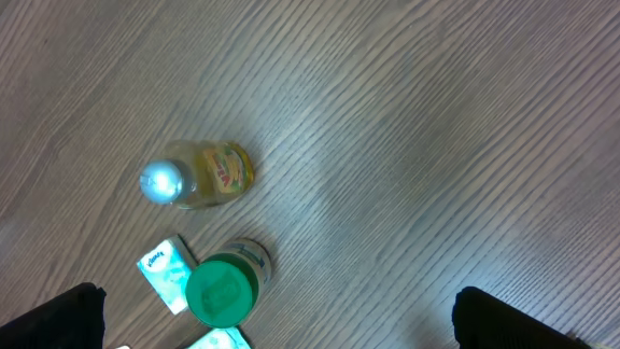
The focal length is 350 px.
(1) How wide should I open the fingers to get around the jar lid at (x=220, y=295)?
Solution: 6.4 cm
(2) What's the z-distance of the jar lid at (x=220, y=295) from the camera?
Solution: 32.5 cm
